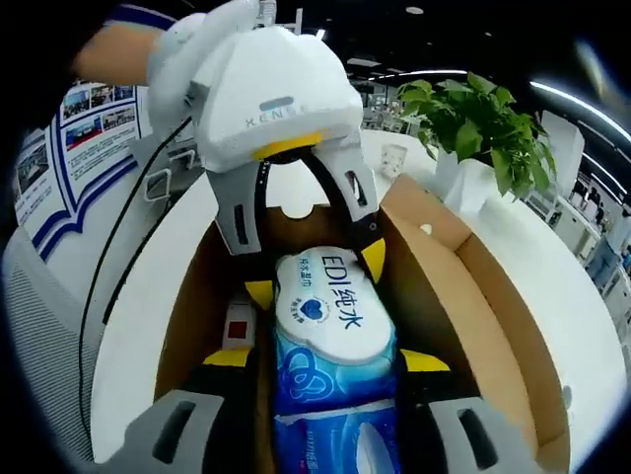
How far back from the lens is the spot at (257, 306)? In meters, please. 0.169 meters
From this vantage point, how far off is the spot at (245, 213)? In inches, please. 4.9 inches
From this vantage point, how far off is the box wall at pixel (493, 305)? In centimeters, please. 17.9 centimeters
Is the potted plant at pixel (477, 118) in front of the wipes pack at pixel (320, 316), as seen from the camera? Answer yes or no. no
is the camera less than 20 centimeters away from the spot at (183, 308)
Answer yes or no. yes
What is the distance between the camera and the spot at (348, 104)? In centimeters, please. 5.2 centimeters
